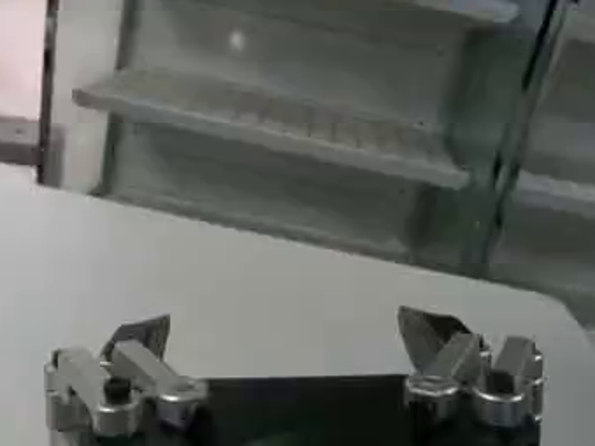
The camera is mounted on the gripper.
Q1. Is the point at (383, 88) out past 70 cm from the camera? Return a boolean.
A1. true

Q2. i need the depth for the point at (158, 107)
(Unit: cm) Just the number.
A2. 127

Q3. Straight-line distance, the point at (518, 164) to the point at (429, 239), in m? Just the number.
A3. 0.46

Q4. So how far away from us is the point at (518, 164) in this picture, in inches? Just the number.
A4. 46

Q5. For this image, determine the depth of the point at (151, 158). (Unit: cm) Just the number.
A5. 168

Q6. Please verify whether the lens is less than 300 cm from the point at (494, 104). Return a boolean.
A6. true

